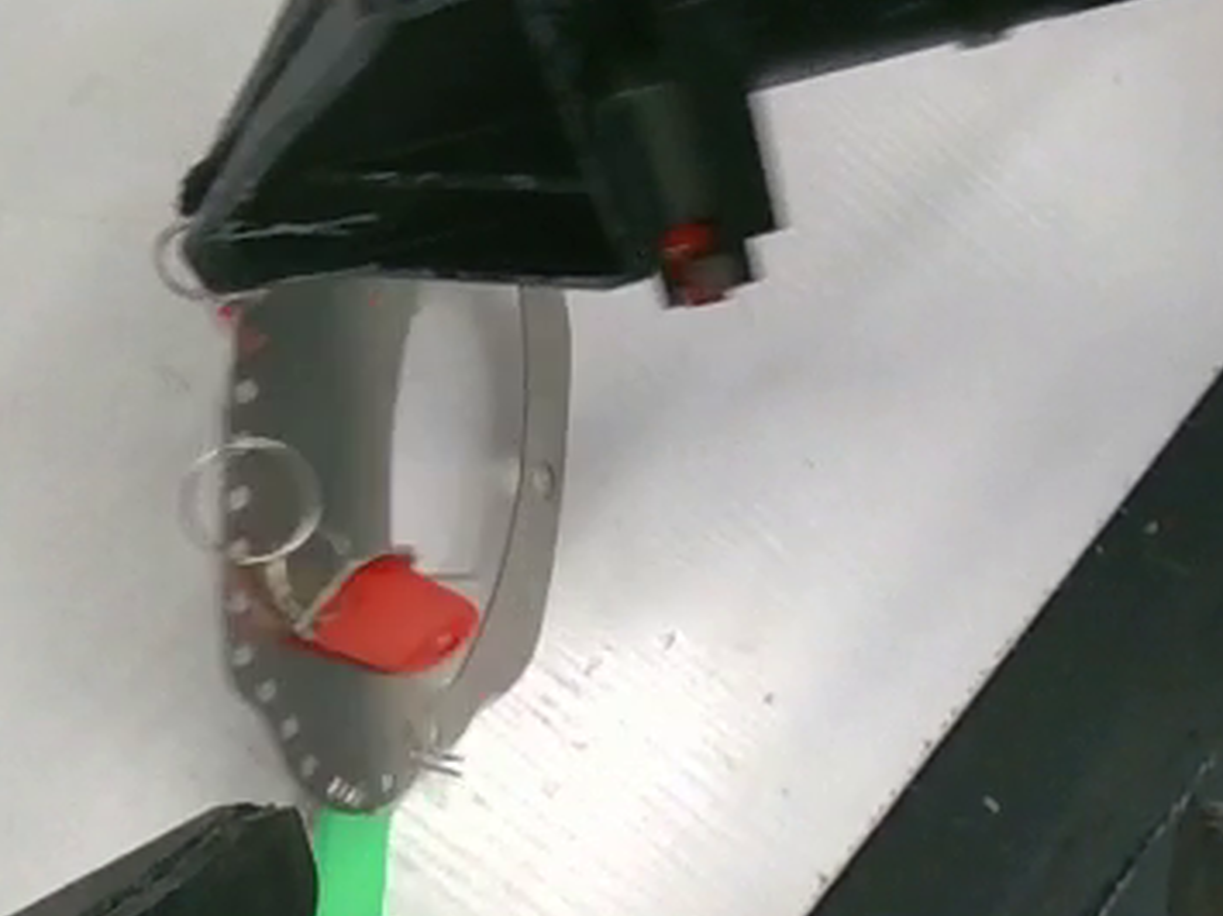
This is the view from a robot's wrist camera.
Input: Is less or more of the red-tagged key @ column 397, row 621 found on the photo's left half than on its right half? Answer in JSON.
Output: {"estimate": "more"}
Input: If this photo were printed on thin paper and viewed from the back against a light, which side would the red-tagged key @ column 397, row 621 be on, right or left? Answer in JSON.
Output: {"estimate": "right"}
